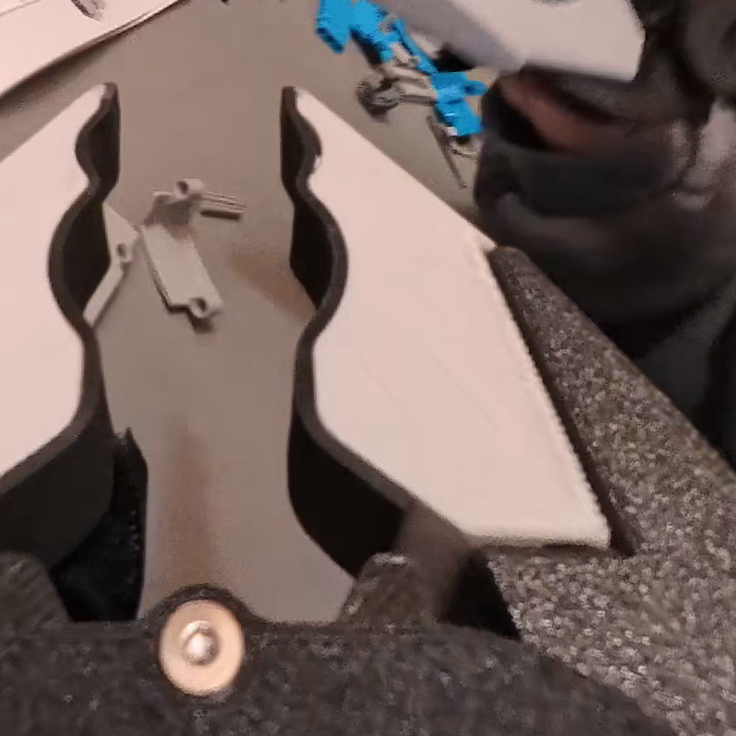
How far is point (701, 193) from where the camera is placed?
1.196 feet

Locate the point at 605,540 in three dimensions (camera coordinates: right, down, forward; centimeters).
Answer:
(1.8, 1.3, 7.4)

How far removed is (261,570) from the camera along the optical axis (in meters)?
0.236

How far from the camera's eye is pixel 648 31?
0.235m

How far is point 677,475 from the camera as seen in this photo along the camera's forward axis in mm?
80

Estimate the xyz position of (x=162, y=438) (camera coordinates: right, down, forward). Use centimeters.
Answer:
(-6.1, 1.9, 22.2)

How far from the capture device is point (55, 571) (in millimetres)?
179

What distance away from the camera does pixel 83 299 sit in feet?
0.331

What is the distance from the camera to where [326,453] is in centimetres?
7.6

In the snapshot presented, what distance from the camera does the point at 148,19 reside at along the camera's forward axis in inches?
11.80

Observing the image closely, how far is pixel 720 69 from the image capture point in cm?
24.3

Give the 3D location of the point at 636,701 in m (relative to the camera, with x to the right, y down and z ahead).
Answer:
(0.017, 0.021, 0.065)
